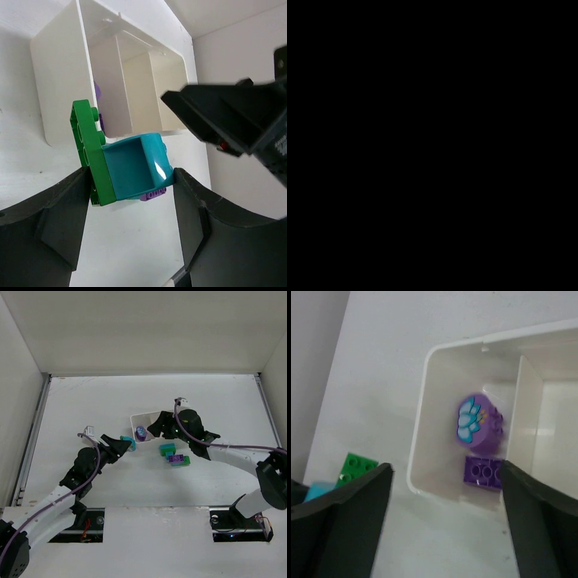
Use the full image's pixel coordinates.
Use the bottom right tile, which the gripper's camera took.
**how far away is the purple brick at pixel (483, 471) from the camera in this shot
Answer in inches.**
Roughly 10.1 in.

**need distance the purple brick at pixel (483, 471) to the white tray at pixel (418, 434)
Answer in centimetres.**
Roughly 8.4 cm.

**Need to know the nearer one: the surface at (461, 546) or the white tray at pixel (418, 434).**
I'd say the white tray at pixel (418, 434).

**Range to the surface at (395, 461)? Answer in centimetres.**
39.1 cm from the camera.

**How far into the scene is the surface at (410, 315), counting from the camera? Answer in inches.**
Somewhere near 16.2 in.

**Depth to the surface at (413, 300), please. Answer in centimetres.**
About 41.3 cm from the camera.

